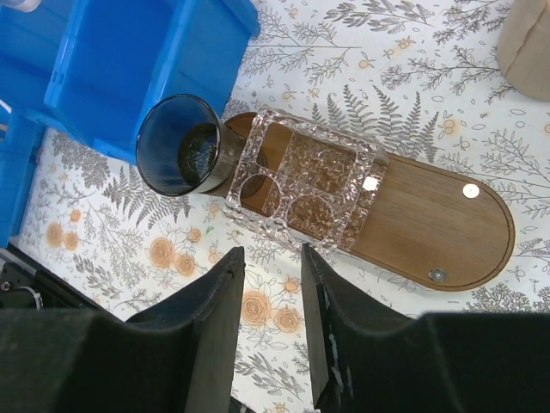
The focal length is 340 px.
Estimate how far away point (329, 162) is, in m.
0.329
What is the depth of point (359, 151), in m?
0.239
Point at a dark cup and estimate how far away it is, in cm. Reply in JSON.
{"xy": [187, 152], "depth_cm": 32.2}
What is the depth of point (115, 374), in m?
0.038
